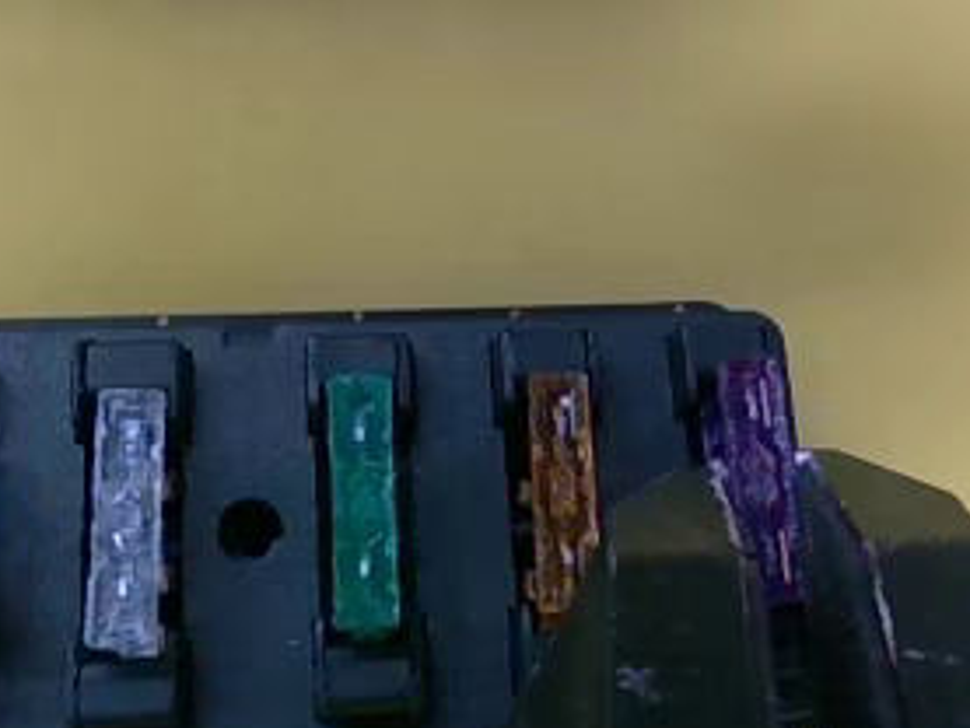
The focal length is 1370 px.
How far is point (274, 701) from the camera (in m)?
0.104
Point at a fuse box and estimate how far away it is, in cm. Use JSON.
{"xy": [236, 596], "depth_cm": 10.6}
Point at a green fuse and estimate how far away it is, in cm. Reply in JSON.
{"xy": [358, 404], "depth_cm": 11.1}
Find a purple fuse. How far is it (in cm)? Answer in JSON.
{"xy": [751, 414], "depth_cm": 11.8}
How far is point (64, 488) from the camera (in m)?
0.107
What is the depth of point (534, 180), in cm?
14.7
